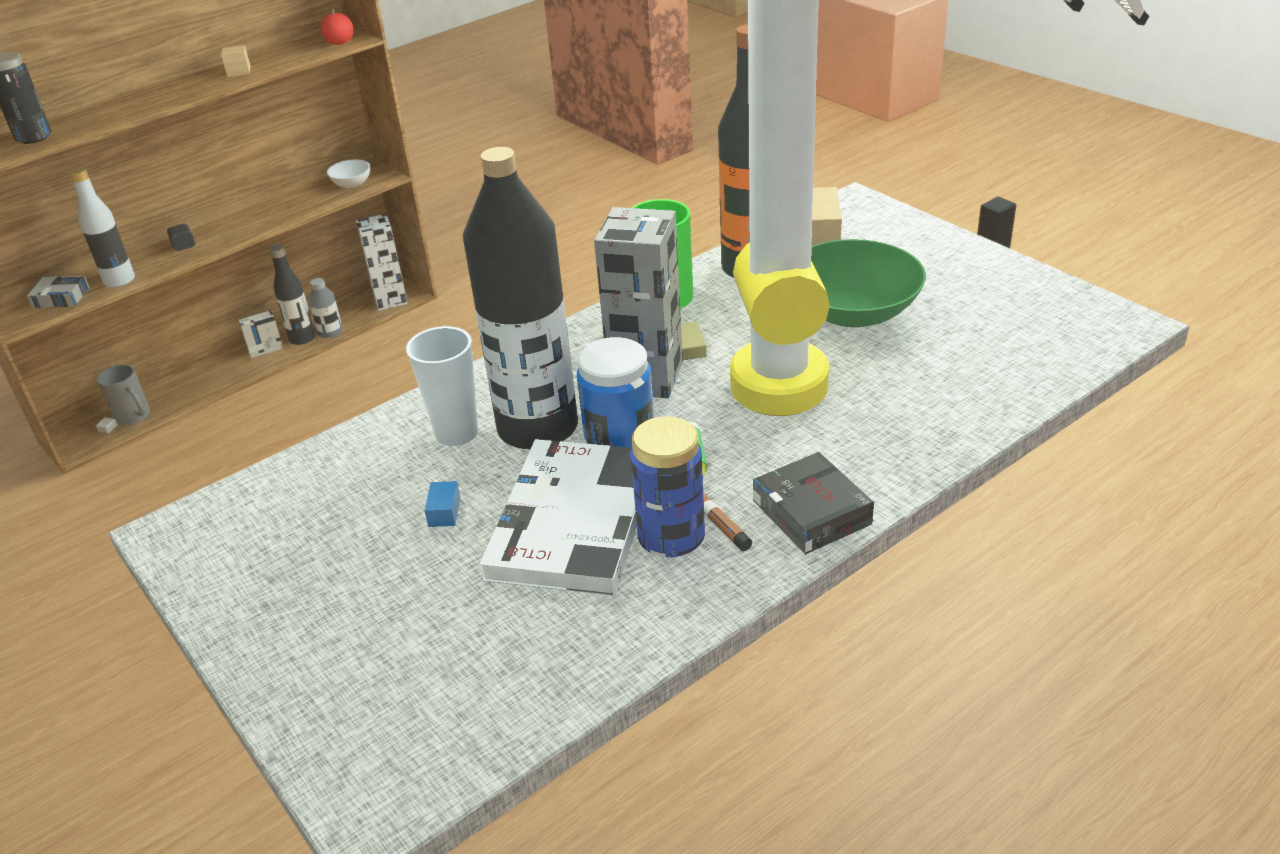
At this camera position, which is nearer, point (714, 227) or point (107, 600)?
point (107, 600)

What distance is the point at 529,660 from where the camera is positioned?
1.005 metres

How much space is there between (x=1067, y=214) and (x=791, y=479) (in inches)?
82.11

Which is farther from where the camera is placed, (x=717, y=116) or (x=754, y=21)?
(x=717, y=116)

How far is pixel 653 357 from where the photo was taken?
1.255 metres

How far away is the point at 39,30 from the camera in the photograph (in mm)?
2111

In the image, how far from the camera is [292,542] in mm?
1142

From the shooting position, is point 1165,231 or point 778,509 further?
point 1165,231

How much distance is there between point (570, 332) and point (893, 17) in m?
2.208

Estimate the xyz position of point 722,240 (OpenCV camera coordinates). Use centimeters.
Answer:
(10.2, -23.1, 146.4)

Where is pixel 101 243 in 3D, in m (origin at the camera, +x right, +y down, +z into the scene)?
(-1.019, -0.347, 2.237)

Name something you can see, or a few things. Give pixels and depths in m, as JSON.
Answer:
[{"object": "bowl", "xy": [866, 280], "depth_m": 1.430}]

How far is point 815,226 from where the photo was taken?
4.812 ft

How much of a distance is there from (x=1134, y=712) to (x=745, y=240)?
0.931 metres

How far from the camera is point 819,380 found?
1.240m

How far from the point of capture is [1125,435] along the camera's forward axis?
2234mm

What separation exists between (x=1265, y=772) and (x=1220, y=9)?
7.356ft

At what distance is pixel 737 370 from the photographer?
1259 mm
